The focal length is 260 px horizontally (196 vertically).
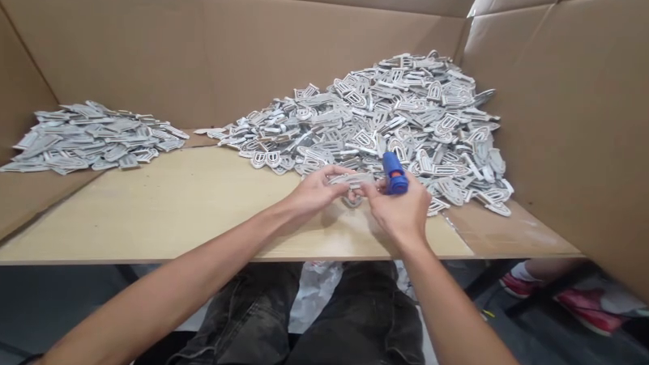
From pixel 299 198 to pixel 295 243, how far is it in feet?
0.308

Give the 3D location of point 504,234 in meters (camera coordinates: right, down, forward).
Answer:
(0.305, 0.117, 0.448)

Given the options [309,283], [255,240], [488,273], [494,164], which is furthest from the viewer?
[309,283]

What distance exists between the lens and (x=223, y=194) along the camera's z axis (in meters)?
0.471

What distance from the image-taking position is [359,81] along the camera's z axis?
0.684 meters

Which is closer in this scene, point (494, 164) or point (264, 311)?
point (264, 311)

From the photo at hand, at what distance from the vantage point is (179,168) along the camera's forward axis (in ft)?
1.828

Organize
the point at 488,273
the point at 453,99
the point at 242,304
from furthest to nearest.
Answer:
the point at 488,273, the point at 453,99, the point at 242,304

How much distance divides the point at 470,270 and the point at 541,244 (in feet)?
3.292

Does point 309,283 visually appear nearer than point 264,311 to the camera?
No

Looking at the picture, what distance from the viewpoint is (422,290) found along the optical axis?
1.025ft

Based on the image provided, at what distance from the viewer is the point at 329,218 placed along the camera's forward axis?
446mm

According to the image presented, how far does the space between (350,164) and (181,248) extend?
1.283ft

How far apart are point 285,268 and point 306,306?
495mm

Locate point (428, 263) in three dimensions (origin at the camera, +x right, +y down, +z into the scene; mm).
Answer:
(124, 129, 314)

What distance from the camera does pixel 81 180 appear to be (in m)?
0.476

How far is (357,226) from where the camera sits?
433mm

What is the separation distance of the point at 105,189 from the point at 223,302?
34.0 centimetres

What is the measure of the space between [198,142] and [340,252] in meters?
0.555

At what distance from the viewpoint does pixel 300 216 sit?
0.366 meters

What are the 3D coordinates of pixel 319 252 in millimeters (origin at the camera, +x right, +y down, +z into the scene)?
(-7, 133, 371)

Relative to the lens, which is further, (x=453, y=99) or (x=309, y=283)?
(x=309, y=283)

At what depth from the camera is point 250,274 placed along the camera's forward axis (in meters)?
0.448
